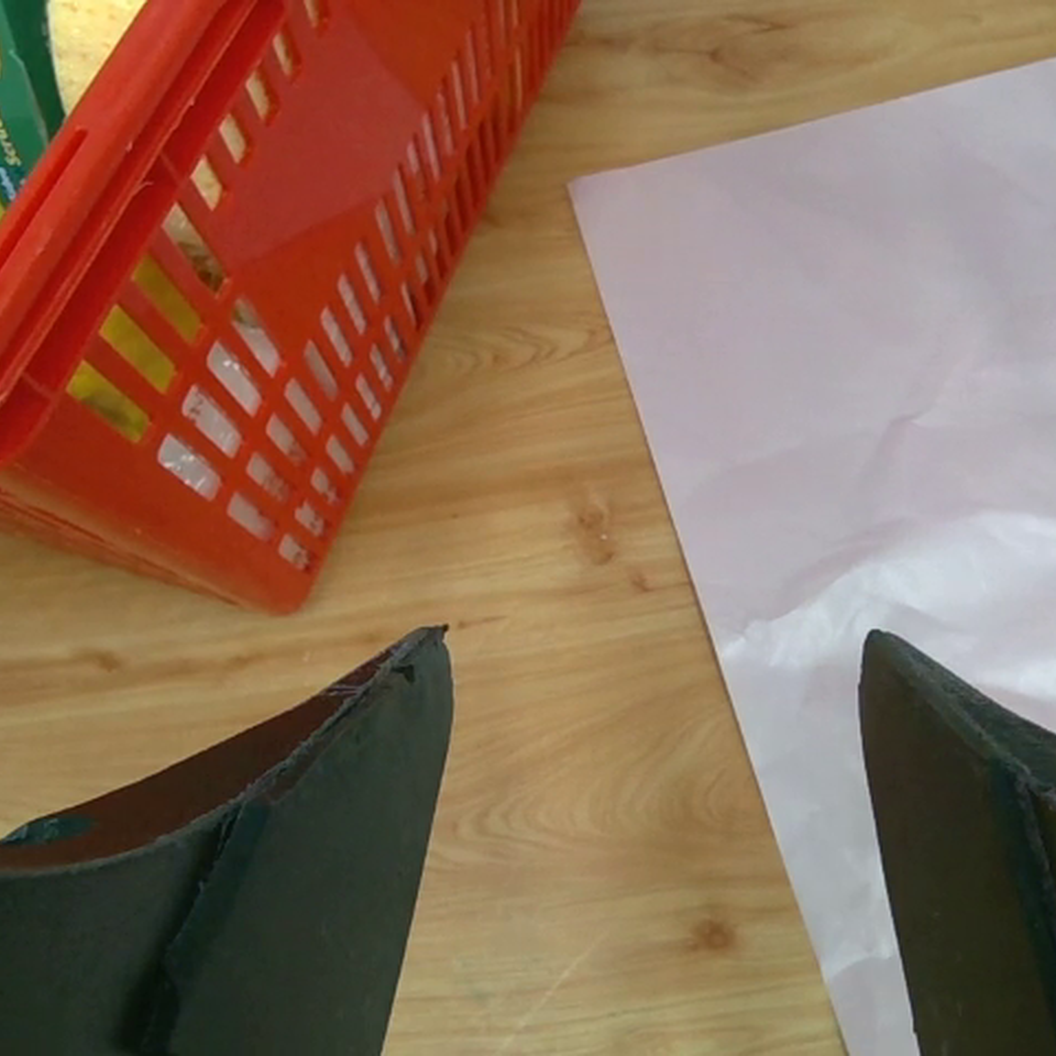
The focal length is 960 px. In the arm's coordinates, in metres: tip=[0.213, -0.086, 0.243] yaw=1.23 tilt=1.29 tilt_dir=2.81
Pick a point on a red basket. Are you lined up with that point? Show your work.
Red basket: pixel (135, 401)
Going straight down, the gripper lands at: (671, 820)
Error right in the picture ≈ -0.131 m
Error up in the picture ≈ 0.080 m
Picture right, in the arm's axes = (cos(yaw), sin(yaw)) = (cos(1.23), sin(1.23)) = (0.334, 0.942)
Picture up, in the arm's axes = (-sin(yaw), cos(yaw)) = (-0.942, 0.334)
Move = error right × picture right + error up × picture up = -0.131 × (0.334, 0.942) + 0.080 × (-0.942, 0.334) = (-0.119, -0.097) m
Target = tip + move = (0.213, -0.086) + (-0.119, -0.097) = (0.094, -0.183) m
Distance to move = √((-0.119)² + (-0.097)²) = 0.154 m
Lined up (within 0.02 m)? 0.154 ≥ 0.02, so no
